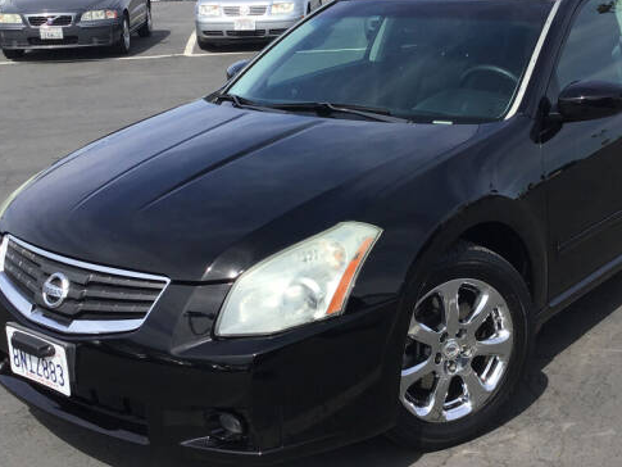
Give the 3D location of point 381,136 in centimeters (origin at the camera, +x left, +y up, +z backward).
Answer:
(-26, 36, -346)

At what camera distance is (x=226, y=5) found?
14.3 metres

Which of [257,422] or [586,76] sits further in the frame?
[586,76]

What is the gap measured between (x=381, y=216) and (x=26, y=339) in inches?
47.8

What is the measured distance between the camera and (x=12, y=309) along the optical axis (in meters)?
3.16

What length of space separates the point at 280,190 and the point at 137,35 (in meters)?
14.5

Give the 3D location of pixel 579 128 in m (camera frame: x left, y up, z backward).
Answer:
(-1.08, 0.42, -3.69)

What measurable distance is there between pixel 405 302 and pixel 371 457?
668 mm

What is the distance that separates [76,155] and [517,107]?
186 centimetres

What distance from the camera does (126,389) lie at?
284 centimetres

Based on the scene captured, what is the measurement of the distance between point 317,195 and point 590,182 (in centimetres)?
134

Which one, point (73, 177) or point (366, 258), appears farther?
point (73, 177)

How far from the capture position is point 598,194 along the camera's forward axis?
3.80 metres

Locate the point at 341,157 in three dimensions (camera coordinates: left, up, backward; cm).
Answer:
(-11, 27, -329)

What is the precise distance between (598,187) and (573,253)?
30 cm

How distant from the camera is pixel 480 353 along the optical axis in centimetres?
328

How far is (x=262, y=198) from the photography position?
3.06 meters

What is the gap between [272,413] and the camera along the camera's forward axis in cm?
275

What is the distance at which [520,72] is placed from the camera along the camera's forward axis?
12.0 ft

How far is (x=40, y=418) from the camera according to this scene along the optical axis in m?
3.60

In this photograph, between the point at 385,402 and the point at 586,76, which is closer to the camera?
the point at 385,402
